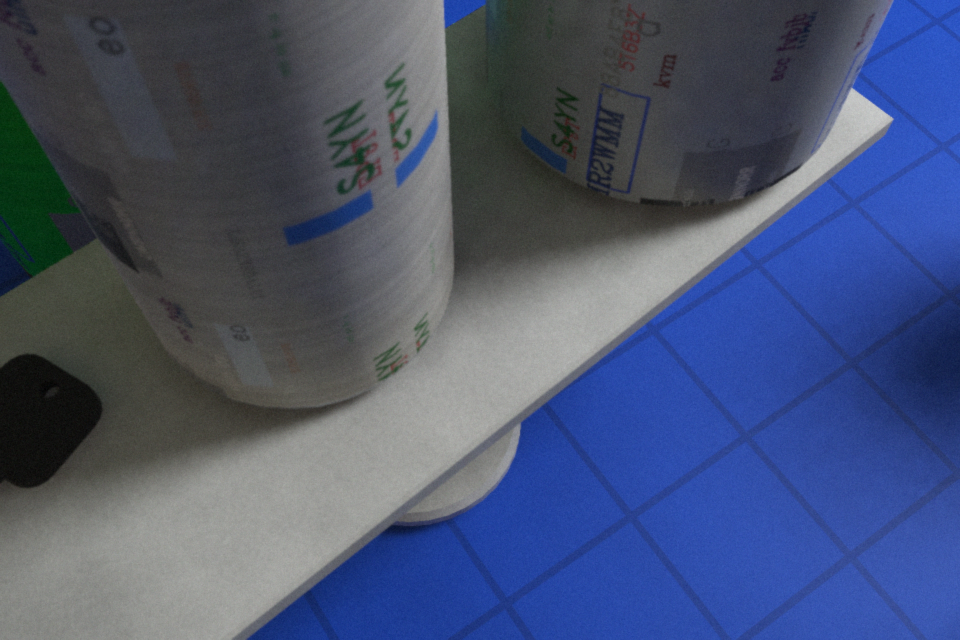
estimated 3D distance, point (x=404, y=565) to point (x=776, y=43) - 7 inches.
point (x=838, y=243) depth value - 13 inches.
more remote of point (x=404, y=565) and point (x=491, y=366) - Point (x=404, y=565).
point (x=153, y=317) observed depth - 7 inches.
